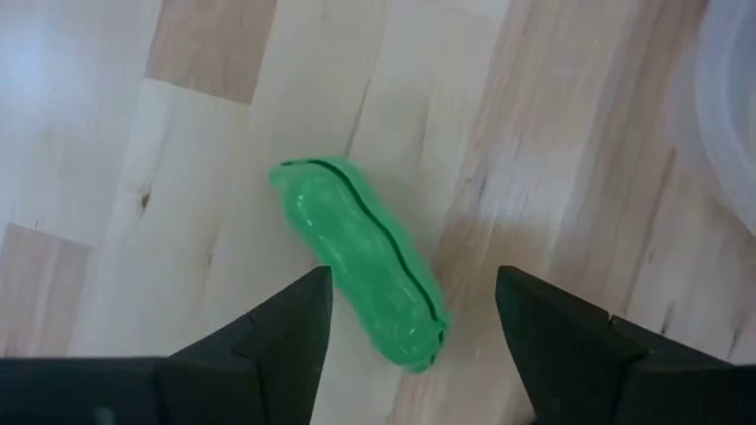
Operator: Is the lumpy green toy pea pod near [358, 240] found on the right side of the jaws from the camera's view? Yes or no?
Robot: No.
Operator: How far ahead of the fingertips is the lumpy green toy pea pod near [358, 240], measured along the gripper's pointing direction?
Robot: 2.1 centimeters.
